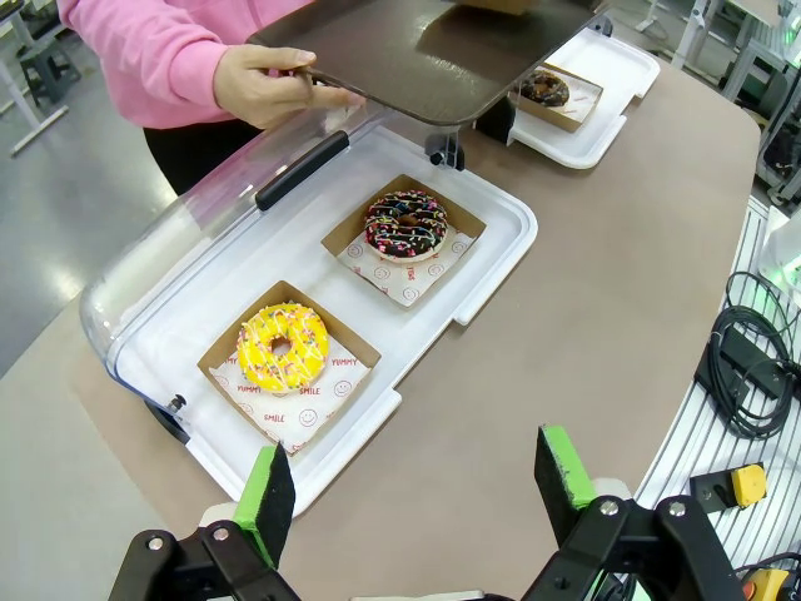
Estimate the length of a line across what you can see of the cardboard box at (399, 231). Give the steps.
Physical size ≈ 12.7 cm
Edges: (365, 202), (447, 271)
Size in the image = sqrt((447 - 365)^2 + (271 - 202)^2) = 107 px
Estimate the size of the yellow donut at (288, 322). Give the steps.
Physical size ≈ 9.2 cm
Edges: (238, 348), (328, 348)
Size in the image = 328 - 238 = 90 px
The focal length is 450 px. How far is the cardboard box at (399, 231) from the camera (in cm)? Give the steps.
Depth = focal length * physical size / size in the image = 450 * 12.7 / 107 = 53.4 cm
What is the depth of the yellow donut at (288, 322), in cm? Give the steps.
Depth = focal length * physical size / size in the image = 450 * 9.2 / 90 = 46.0 cm
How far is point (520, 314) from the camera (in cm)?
49.0
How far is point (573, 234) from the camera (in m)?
0.54
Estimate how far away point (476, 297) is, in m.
0.47
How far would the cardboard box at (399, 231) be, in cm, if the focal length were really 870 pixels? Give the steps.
Depth = focal length * physical size / size in the image = 870 * 12.7 / 107 = 103.3 cm
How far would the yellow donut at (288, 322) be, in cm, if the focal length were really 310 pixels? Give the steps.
Depth = focal length * physical size / size in the image = 310 * 9.2 / 90 = 31.7 cm
